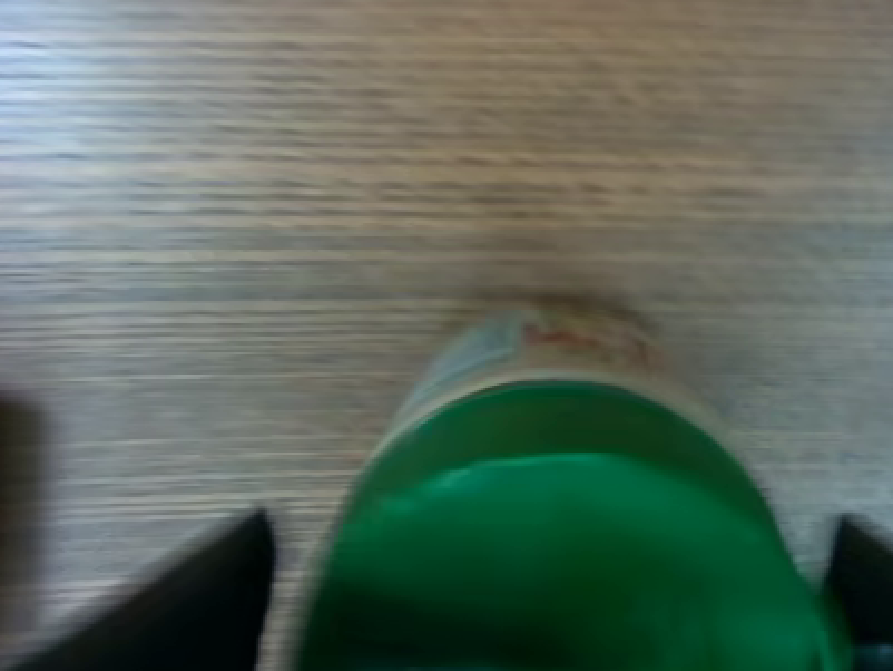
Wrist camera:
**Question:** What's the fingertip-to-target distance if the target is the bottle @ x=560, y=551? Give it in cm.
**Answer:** around 1.7 cm

